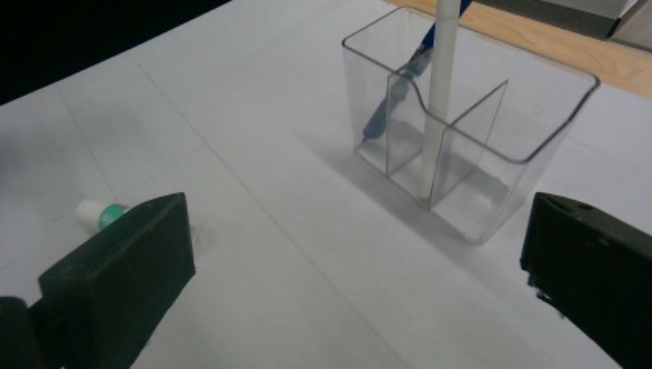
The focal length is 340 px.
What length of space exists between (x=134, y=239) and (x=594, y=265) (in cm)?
9.3

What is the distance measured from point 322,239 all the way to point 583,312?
180 millimetres

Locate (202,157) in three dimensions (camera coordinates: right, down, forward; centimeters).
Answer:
(-11.4, -2.4, 30.9)

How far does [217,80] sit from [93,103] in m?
0.149

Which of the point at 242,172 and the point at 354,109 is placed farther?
the point at 242,172

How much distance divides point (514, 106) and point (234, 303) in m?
0.218

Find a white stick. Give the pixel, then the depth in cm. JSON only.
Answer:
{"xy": [440, 93], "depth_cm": 20.7}

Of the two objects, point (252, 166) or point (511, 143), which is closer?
point (511, 143)

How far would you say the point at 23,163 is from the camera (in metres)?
0.335

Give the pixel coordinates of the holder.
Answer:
(498,145)

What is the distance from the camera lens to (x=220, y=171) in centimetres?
29.5

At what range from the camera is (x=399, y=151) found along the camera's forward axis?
0.751ft

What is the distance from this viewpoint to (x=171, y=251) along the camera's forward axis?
77mm

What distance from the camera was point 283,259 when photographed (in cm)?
23.6

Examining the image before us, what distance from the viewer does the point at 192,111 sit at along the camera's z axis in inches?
13.89

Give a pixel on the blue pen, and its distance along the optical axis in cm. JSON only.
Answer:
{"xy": [389, 105], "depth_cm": 20.5}

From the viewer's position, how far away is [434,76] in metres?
0.204

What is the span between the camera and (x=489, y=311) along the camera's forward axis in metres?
0.198

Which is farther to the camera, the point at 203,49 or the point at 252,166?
the point at 203,49

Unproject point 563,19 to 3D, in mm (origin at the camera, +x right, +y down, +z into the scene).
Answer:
(988, -684, 1376)
